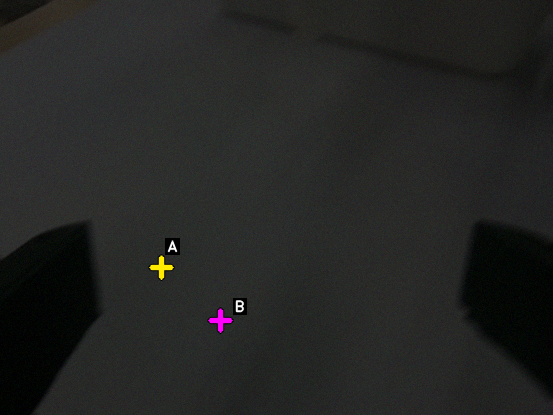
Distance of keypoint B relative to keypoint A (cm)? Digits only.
4.5
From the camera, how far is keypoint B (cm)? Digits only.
18.3
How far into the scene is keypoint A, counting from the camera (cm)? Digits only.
20.0
